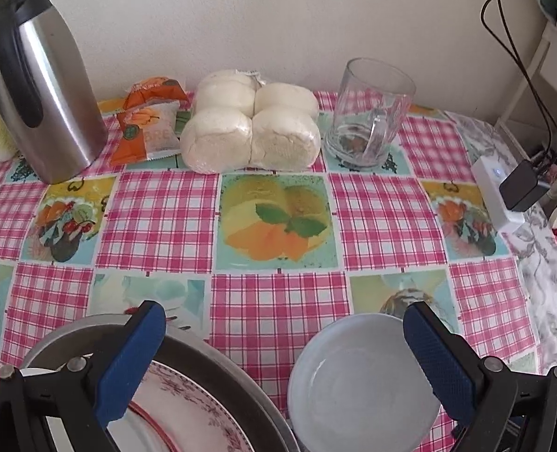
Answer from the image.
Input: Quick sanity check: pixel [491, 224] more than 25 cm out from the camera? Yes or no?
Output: yes
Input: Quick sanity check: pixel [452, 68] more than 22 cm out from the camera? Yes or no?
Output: yes
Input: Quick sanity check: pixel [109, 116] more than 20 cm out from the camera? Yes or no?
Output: yes
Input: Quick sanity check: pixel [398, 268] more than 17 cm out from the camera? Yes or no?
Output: yes
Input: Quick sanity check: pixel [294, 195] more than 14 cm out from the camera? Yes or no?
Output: yes
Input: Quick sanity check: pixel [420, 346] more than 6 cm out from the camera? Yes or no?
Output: yes
